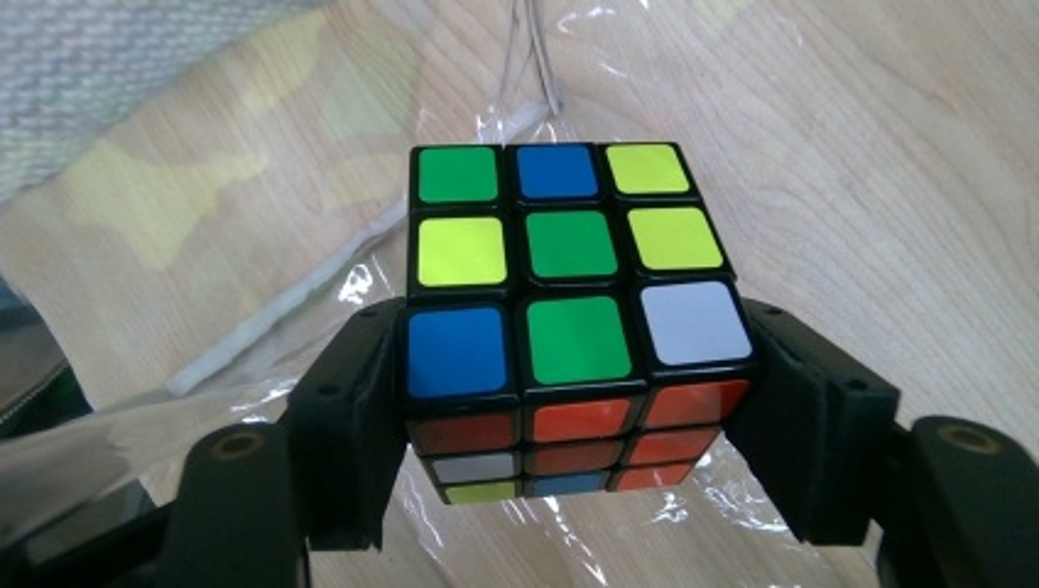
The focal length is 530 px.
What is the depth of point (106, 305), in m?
0.222
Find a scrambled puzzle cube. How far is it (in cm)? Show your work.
Pixel: (569, 314)
Opposite edges: (399, 325), (745, 321)
Apparent size = sqrt((745 - 399)**2 + (325 - 321)**2) = 346 px
Physical size ~ 5.6 cm
Depth = focal length * physical size / apparent size = 530 * 5.6 / 346 = 8.6 cm
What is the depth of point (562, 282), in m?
0.090
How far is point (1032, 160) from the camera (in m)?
0.212
